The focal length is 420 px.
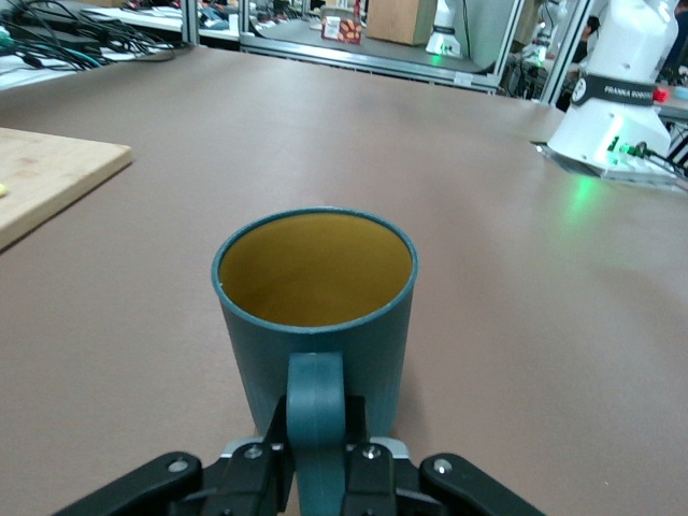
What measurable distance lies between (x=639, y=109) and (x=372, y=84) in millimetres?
704

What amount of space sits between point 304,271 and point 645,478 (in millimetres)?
212

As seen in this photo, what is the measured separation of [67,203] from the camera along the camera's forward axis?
373 millimetres

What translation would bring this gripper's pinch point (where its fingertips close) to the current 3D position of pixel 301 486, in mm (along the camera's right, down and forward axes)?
(-6, 15, -20)

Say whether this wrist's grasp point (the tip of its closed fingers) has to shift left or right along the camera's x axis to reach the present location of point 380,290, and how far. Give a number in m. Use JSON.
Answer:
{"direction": "right", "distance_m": 0.026}

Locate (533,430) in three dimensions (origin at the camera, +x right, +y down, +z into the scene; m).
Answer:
(0.107, 0.096, 0.238)

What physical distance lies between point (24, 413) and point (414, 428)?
198 mm

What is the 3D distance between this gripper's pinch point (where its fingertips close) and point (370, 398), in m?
0.02

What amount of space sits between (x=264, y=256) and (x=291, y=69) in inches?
46.94

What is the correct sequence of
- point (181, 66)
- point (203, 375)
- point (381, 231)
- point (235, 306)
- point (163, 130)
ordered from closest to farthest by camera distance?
1. point (235, 306)
2. point (381, 231)
3. point (203, 375)
4. point (163, 130)
5. point (181, 66)

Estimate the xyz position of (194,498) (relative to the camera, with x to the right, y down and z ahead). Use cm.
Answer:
(-3.9, 6.0, 10.5)

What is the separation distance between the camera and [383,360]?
15.7 cm

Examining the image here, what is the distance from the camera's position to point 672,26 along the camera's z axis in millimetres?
673

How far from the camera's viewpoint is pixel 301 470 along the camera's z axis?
0.14 m

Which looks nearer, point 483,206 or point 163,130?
point 483,206

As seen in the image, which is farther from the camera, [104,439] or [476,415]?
[476,415]

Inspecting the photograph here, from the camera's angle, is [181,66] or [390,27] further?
[390,27]

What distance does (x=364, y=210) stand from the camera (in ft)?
1.54

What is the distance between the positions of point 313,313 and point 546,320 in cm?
21.2

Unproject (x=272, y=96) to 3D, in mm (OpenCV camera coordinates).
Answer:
(-158, -352, 878)

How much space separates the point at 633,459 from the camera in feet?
0.76

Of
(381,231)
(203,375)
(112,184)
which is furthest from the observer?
(112,184)

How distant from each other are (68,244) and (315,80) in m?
0.94

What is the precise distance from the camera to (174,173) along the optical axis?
47.5 centimetres

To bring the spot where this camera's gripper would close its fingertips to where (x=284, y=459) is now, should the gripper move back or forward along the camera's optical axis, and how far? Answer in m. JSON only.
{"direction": "back", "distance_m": 0.036}

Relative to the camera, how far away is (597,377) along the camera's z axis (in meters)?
0.28

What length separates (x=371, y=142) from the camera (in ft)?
2.30
